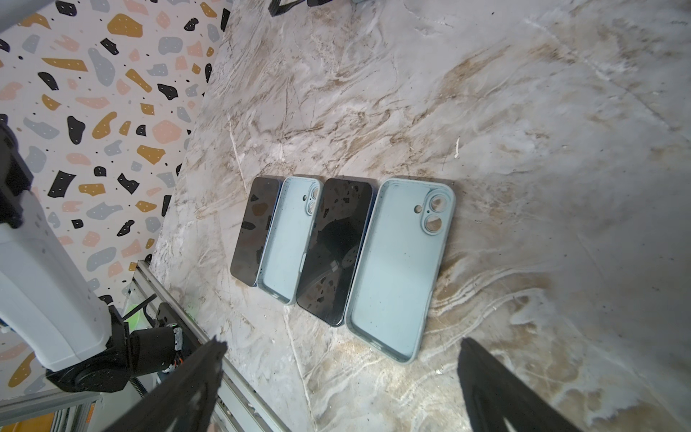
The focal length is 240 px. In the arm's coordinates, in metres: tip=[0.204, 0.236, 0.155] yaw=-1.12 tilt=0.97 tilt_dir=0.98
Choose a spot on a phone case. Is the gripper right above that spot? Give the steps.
Phone case: pixel (397, 272)
Where the gripper would land: (436, 324)
Gap right in the image ≈ -0.029 m
Gap up in the image ≈ 0.041 m
Image right, in the arm's axes = (cos(yaw), sin(yaw)) = (cos(-1.12), sin(-1.12)) = (0.436, -0.900)
Image up, in the arm's axes = (-sin(yaw), cos(yaw)) = (0.900, 0.436)
Move = gap right × image right + gap up × image up = -0.029 × (0.436, -0.900) + 0.041 × (0.900, 0.436) = (0.024, 0.044) m
Target = tip + move = (0.204, 0.236) + (0.024, 0.044) = (0.228, 0.280) m
Length of the move = √(0.024² + 0.044²) = 0.050 m
Lined up (within 0.02 m)? 0.050 ≥ 0.02, so no
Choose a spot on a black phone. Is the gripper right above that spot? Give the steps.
Black phone: pixel (337, 237)
Where the gripper would land: (436, 324)
Gap right in the image ≈ -0.094 m
Gap up in the image ≈ 0.080 m
Image right, in the arm's axes = (cos(yaw), sin(yaw)) = (cos(-1.12), sin(-1.12)) = (0.436, -0.900)
Image up, in the arm's axes = (-sin(yaw), cos(yaw)) = (0.900, 0.436)
Move = gap right × image right + gap up × image up = -0.094 × (0.436, -0.900) + 0.080 × (0.900, 0.436) = (0.031, 0.119) m
Target = tip + move = (0.204, 0.236) + (0.031, 0.119) = (0.235, 0.355) m
Length of the move = √(0.031² + 0.119²) = 0.123 m
Lined up (within 0.02 m)? 0.123 ≥ 0.02, so no
